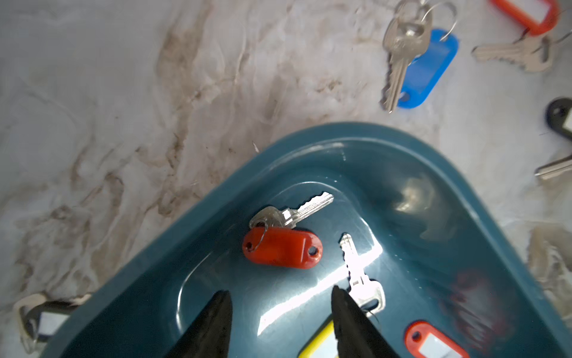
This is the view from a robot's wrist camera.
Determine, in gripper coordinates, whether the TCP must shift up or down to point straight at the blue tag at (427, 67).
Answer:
up
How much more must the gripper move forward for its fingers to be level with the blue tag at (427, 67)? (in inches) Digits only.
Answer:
2.8
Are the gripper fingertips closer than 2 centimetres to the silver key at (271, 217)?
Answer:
No
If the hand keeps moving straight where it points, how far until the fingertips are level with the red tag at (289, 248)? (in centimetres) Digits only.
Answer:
2.5
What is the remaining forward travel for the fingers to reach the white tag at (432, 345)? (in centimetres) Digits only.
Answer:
0.9
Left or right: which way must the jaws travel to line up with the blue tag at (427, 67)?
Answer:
right
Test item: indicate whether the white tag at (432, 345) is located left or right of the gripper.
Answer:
right
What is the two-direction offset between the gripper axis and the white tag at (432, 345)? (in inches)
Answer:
right 3.7; down 2.1
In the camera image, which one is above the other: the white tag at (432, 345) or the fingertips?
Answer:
The fingertips
